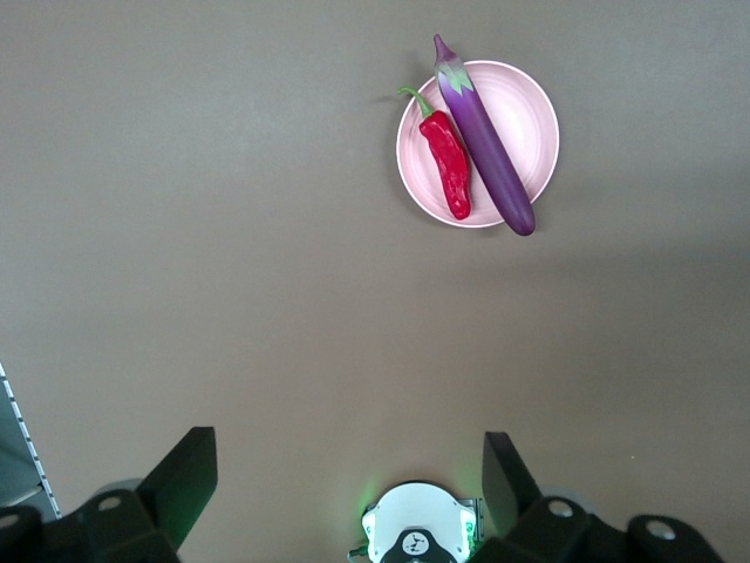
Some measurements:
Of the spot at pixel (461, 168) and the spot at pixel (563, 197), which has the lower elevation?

the spot at pixel (563, 197)

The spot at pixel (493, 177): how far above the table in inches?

2.2 inches

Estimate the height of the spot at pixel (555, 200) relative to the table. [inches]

0.0 inches

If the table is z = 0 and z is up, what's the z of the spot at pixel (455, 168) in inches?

1.6 inches

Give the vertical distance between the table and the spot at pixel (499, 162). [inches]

2.3 inches

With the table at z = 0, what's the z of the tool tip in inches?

18.8 inches

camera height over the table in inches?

24.3 inches

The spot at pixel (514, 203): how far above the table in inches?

2.3 inches

